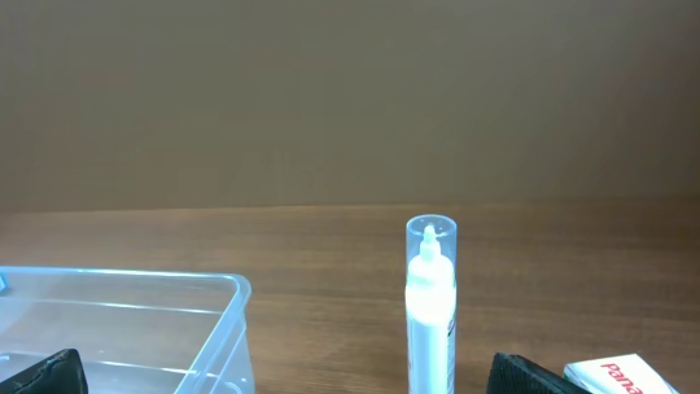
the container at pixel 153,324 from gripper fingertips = 28.1 centimeters
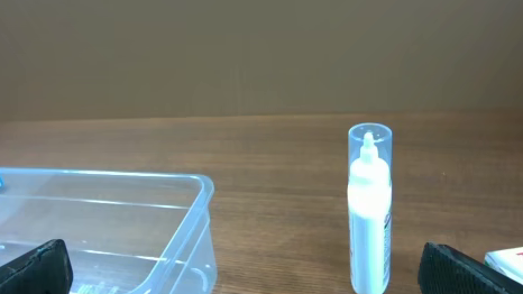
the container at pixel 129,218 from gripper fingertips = 28.1 centimeters
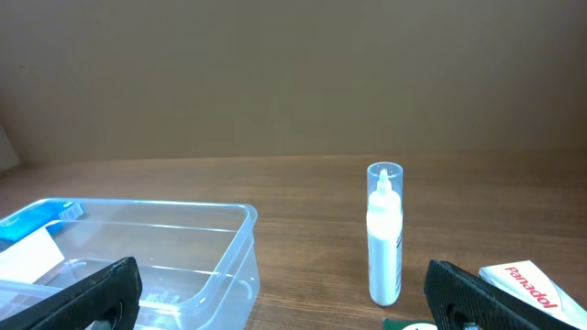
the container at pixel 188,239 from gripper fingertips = 28.1 centimeters
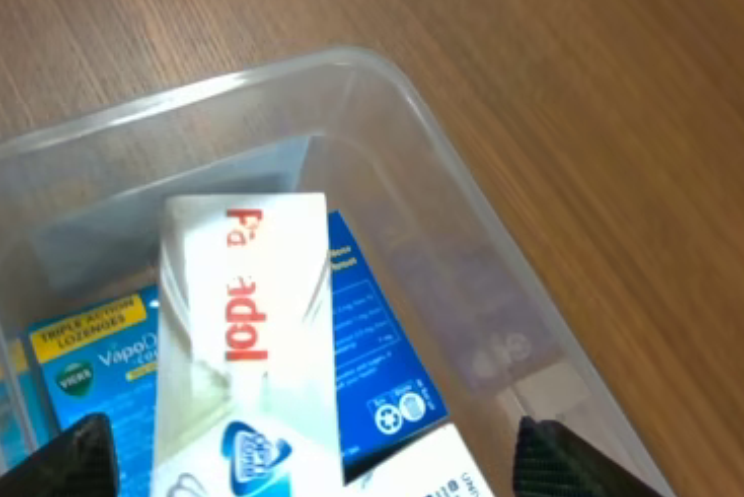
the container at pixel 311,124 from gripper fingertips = 13.1 centimeters
